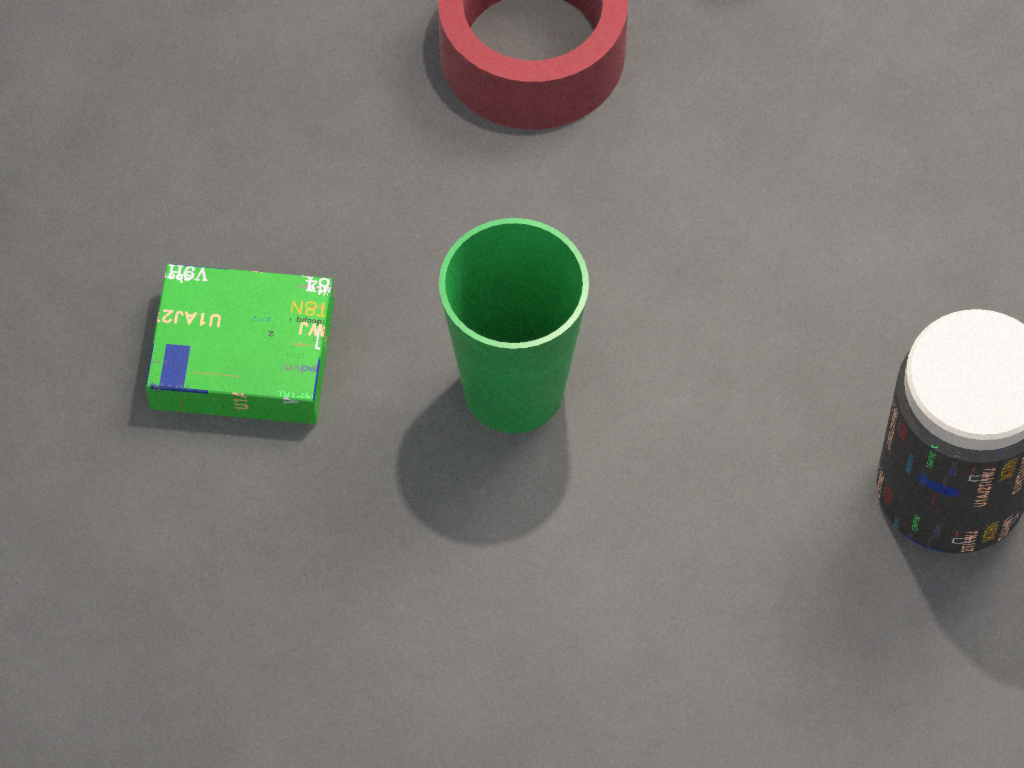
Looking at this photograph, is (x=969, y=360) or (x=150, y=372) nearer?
(x=969, y=360)

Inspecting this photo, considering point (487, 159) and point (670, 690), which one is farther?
point (487, 159)

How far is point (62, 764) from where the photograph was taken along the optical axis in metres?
1.68

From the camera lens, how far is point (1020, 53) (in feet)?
6.14

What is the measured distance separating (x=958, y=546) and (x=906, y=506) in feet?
0.12

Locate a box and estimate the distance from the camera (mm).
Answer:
(240,343), 1757 mm

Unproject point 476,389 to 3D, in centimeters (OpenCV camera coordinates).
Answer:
(-1.8, 0.3, 172.4)

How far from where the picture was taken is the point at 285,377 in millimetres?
1747

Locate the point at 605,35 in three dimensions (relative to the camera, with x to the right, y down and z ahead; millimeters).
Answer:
(50, -188, 1821)

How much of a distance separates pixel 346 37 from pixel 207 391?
24.7cm

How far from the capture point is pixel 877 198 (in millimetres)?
1829

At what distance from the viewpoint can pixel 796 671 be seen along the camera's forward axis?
5.574 ft

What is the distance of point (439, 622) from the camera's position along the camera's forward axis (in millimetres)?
1712

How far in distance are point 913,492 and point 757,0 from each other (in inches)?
13.54

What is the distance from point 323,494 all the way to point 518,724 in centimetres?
16.3

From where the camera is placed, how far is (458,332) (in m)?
1.67

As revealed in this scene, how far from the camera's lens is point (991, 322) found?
64.75 inches
